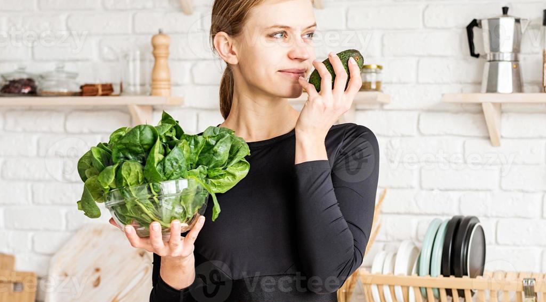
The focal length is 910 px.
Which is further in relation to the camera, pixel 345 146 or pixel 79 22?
pixel 79 22

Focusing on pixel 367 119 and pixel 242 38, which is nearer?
pixel 242 38

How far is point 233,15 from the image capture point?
1.60 m

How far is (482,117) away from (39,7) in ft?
4.87

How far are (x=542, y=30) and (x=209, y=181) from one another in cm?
139

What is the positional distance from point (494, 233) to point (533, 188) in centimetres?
17

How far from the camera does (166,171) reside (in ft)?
4.45

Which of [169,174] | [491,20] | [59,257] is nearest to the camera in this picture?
[169,174]

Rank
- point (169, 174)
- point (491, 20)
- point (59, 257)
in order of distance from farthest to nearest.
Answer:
point (59, 257) > point (491, 20) > point (169, 174)

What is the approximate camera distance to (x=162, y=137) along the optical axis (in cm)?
140

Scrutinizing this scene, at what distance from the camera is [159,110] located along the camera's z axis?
2863mm

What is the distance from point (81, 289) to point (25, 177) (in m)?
0.43

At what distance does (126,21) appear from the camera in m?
2.91

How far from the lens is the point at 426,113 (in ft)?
8.46

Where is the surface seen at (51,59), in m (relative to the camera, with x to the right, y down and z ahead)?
(-0.71, -0.30, 3.01)

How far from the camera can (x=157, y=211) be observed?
1.36m

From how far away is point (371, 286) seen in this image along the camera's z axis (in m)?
2.40

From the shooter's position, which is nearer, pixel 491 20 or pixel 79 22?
pixel 491 20

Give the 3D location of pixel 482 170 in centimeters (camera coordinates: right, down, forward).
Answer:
(59, 5, 252)

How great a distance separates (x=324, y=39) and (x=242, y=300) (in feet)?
4.25

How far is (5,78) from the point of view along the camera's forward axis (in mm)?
2935

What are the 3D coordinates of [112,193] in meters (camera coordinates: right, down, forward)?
(-0.24, 0.06, 1.38)

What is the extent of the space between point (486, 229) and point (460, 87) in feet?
1.33
